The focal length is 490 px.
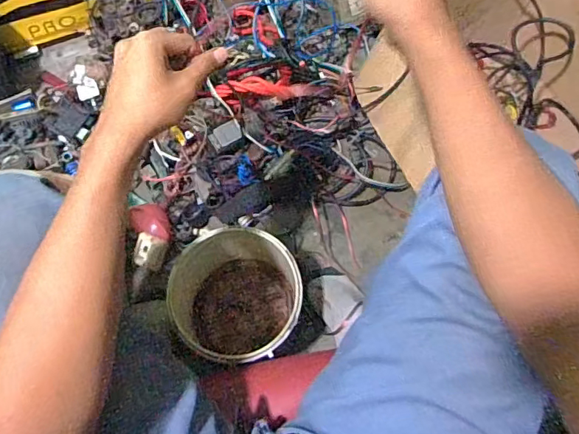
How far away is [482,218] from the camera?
383 millimetres

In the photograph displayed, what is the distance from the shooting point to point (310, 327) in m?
0.83

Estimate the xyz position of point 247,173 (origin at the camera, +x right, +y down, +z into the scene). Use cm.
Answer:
(-7.8, -8.1, 88.6)

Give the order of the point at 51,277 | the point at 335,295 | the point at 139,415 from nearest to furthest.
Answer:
the point at 51,277, the point at 139,415, the point at 335,295

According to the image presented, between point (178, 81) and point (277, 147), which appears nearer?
point (178, 81)

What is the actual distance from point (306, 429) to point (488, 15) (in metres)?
0.78

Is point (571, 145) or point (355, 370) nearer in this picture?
point (355, 370)

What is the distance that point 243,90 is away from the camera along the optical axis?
2.820 feet

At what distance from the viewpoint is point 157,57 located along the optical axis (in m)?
0.40

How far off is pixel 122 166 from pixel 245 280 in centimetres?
49.0

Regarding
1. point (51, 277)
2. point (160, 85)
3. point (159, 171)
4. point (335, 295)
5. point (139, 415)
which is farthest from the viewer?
point (159, 171)

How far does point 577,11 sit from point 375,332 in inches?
27.64

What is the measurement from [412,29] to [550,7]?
26.53 inches

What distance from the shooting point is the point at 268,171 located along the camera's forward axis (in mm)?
888

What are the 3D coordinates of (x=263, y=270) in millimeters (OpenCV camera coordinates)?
(-47, 87, 864)

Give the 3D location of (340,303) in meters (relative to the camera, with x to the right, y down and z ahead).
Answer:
(0.076, 0.129, 0.796)

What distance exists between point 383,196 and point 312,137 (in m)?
0.17

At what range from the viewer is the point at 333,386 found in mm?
537

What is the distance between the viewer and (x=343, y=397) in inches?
20.80

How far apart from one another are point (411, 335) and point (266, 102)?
531 mm

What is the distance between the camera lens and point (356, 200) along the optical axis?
929mm

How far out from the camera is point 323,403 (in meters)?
0.54
